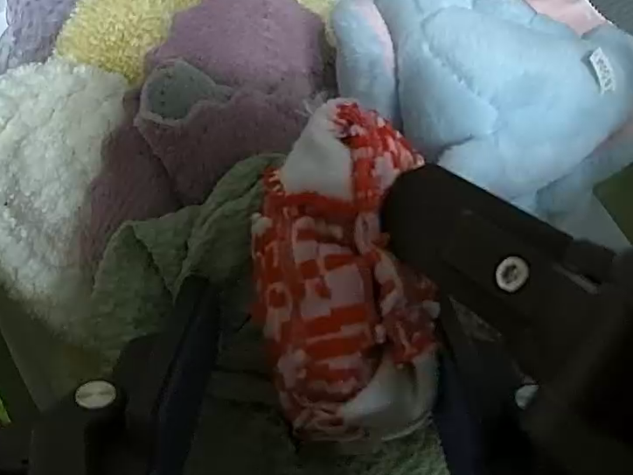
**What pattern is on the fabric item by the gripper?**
Red and white blocky pattern

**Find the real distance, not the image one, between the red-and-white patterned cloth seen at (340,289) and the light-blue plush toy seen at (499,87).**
65 mm

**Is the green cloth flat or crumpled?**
Crumpled

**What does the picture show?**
A black robotic gripper is around a bundled red-and-white fabric item, with soft plush items in blue, purple, yellow and white behind it.

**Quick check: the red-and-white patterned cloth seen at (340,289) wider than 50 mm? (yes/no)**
no

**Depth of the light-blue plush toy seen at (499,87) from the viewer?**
123 mm

